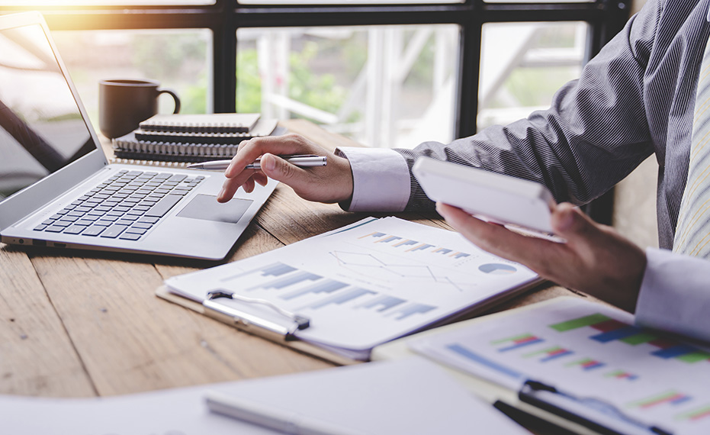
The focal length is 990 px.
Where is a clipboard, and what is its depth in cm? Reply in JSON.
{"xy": [353, 288], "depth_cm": 81.4}
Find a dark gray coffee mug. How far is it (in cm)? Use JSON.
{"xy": [128, 104], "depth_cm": 132.3}
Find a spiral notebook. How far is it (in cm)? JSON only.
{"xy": [187, 143], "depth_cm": 123.4}
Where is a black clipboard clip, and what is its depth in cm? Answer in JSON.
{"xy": [252, 319], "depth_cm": 76.9}
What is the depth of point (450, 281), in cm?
83.2
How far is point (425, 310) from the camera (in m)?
0.782
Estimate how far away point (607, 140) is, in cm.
114.2
